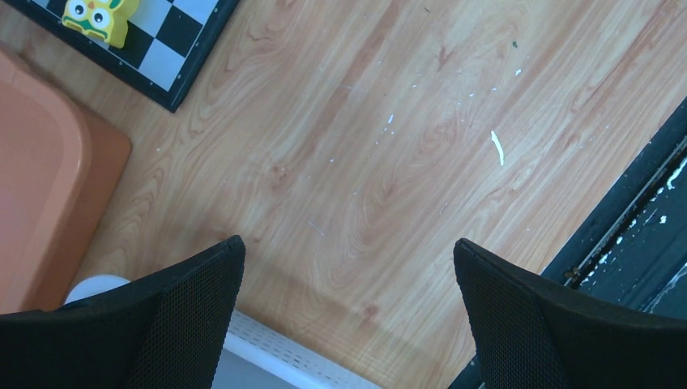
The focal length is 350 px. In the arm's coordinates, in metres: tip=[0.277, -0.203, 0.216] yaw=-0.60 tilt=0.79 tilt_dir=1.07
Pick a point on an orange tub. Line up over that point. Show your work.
Orange tub: at (40, 177)
Going straight down, the gripper lands at: (370, 199)
Error right in the picture ≈ -0.360 m
Error up in the picture ≈ 0.016 m
Picture right, in the arm's axes = (cos(yaw), sin(yaw)) = (cos(-0.60), sin(-0.60)) = (0.825, -0.565)
Picture up, in the arm's axes = (-sin(yaw), cos(yaw)) = (0.565, 0.825)
Move = error right × picture right + error up × picture up = -0.360 × (0.825, -0.565) + 0.016 × (0.565, 0.825) = (-0.288, 0.217) m
Target = tip + move = (0.277, -0.203) + (-0.288, 0.217) = (-0.011, 0.014) m
Length of the move = √((-0.288)² + 0.217²) = 0.361 m
Lined up before the move (within 0.02 m)? 0.361 ≥ 0.02, so no
